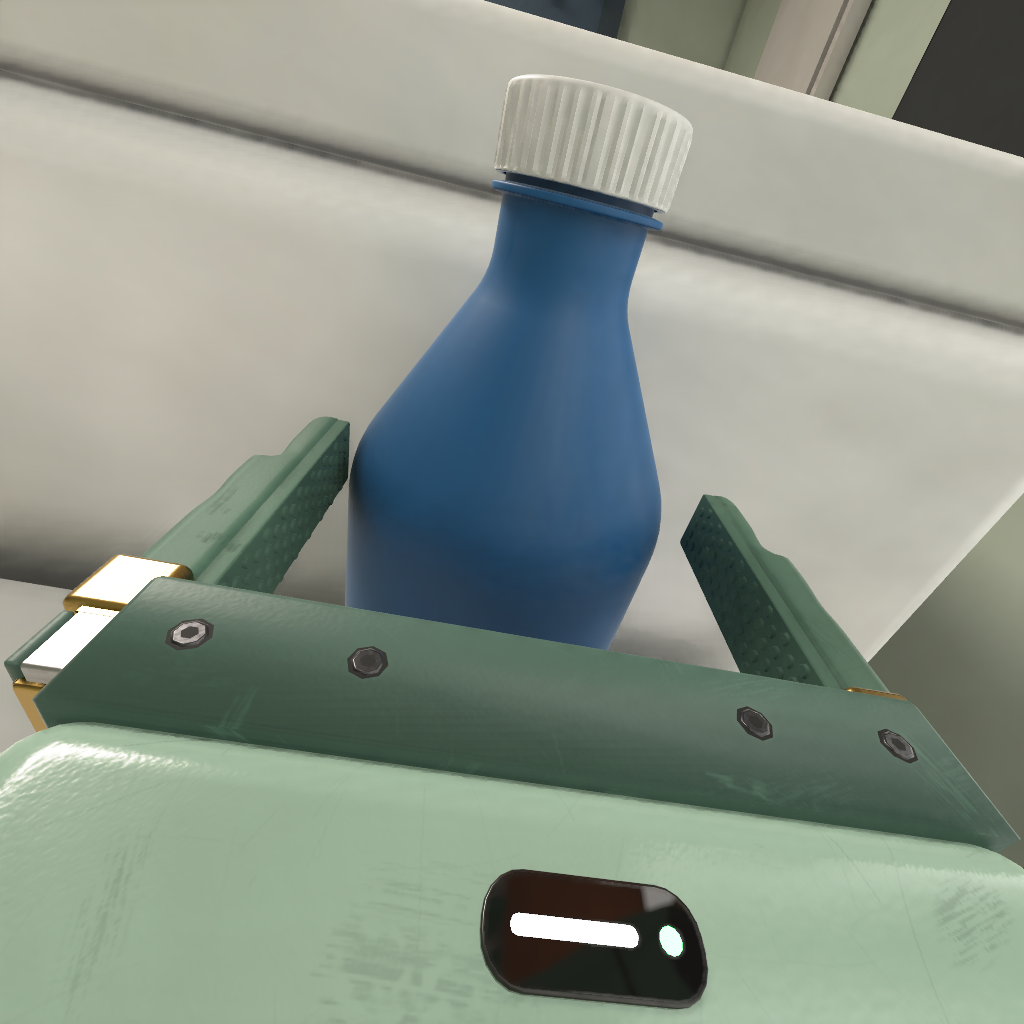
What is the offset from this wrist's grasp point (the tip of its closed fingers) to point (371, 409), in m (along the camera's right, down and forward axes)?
(-0.075, -0.043, 0.087)

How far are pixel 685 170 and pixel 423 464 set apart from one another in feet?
0.601

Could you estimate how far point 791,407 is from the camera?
0.768 feet

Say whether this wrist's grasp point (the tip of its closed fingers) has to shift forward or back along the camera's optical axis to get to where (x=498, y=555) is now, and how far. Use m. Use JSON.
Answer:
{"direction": "back", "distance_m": 0.040}

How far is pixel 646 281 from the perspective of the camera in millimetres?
209

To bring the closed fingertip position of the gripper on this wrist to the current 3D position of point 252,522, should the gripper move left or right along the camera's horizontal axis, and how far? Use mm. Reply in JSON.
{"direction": "left", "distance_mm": 56}

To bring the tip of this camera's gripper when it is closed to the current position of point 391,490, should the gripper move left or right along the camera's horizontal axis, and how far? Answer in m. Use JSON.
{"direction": "left", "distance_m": 0.034}

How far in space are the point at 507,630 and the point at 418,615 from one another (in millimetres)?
24

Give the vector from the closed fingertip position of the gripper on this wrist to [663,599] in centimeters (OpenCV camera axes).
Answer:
(9.2, 6.4, 15.1)

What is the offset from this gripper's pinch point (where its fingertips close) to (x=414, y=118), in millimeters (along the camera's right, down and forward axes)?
(-44, -151, 41)

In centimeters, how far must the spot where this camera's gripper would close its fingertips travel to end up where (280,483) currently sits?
7.2

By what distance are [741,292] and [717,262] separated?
0.017m

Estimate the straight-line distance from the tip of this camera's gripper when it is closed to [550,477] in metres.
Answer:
0.041

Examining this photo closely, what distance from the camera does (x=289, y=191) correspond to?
19.4 centimetres

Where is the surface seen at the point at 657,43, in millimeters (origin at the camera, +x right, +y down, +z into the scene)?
(731, -2355, 2403)

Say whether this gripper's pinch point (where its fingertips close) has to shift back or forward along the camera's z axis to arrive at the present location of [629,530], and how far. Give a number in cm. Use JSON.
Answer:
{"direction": "back", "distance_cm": 2.9}

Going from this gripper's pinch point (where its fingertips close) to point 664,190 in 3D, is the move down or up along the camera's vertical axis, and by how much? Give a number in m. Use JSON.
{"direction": "up", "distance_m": 0.060}

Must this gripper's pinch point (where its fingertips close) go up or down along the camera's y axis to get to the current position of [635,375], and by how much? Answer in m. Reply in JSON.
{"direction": "up", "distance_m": 0.028}

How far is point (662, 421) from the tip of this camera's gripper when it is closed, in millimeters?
118

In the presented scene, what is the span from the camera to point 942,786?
6.1 cm
